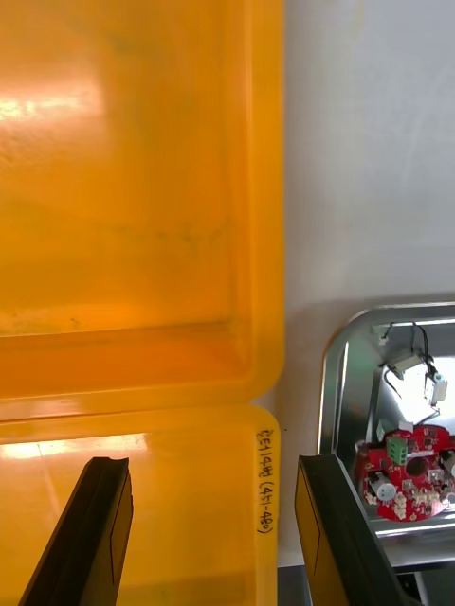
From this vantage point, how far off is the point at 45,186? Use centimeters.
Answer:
22.1 centimeters.
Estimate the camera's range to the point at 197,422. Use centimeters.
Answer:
20.8 centimeters.
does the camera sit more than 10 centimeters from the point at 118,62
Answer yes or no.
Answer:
Yes.
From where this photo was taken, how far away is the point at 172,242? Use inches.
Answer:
9.4 inches.
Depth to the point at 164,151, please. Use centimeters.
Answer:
21.9 centimeters.
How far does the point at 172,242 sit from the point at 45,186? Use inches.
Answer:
3.2 inches.
